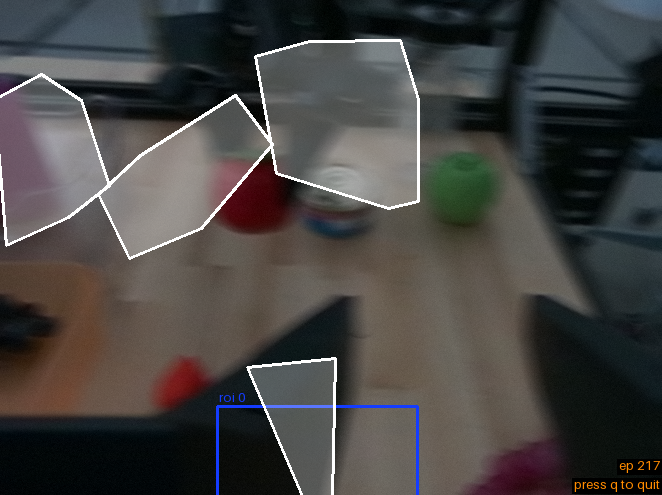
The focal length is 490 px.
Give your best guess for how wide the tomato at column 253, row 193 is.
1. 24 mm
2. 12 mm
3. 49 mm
3
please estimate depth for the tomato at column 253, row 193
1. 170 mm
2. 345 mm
2
